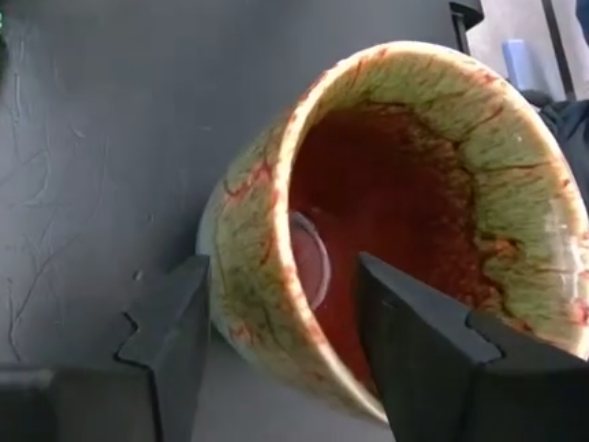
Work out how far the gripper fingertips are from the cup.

The gap between the jaw tips and the cup is about 8.3 centimeters.

